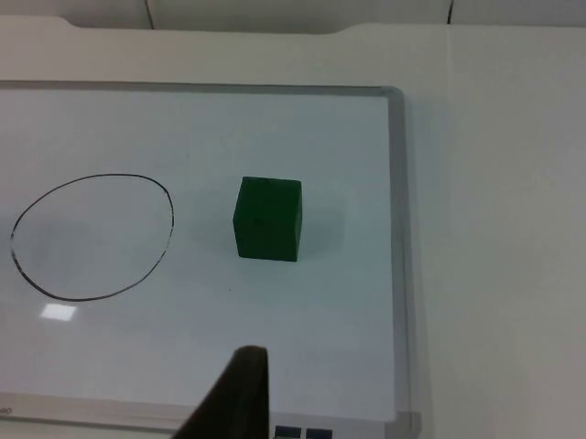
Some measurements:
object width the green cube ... 54 millimeters
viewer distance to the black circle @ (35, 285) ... 468 millimeters
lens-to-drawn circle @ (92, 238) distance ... 498 millimeters
